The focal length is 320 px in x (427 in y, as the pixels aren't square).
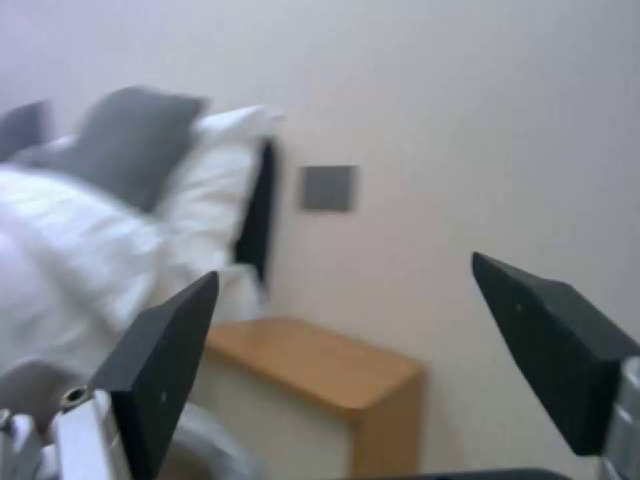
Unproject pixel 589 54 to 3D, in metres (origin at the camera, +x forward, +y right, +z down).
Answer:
(0.604, 0.506, -0.266)

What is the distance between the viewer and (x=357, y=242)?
0.862m

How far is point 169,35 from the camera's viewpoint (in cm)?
129.6

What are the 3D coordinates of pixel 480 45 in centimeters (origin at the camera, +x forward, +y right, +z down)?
(71.4, 35.4, -32.8)

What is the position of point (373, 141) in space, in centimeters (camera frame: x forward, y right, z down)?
(85.1, 13.7, -19.9)

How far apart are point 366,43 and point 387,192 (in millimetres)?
319

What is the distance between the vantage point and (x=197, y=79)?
1.258m

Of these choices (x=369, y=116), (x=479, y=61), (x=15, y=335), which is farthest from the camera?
(x=369, y=116)

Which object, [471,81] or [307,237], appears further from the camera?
[307,237]

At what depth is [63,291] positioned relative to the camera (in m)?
0.481

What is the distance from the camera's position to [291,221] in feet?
3.258

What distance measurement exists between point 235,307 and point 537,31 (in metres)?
0.810

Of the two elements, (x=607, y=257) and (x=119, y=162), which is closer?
(x=607, y=257)

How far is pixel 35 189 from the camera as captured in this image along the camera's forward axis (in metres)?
0.524

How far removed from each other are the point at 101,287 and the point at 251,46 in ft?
2.854

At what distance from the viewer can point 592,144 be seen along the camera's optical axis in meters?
0.594

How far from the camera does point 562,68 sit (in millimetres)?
626

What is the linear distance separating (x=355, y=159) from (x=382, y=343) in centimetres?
36.9

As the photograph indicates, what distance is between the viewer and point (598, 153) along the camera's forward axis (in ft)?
1.930

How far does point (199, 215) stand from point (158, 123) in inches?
7.42

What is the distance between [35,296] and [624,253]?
37.25 inches

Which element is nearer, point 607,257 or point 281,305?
point 607,257

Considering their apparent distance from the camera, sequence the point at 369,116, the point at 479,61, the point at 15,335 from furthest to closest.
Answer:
the point at 369,116 → the point at 479,61 → the point at 15,335
